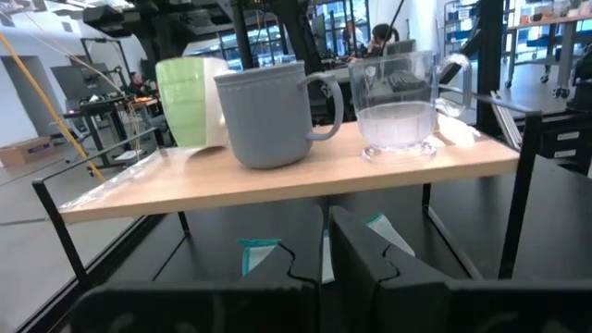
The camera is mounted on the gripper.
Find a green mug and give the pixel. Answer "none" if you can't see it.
(186, 103)

